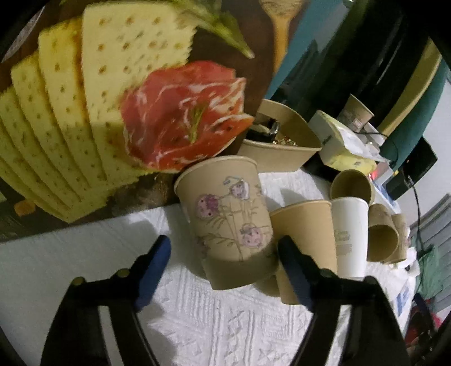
measured depth of the flowered paper cup at pixel x=218, y=192 (cm)	11.1
width (the flowered paper cup at pixel x=218, y=192) (cm)	5.4
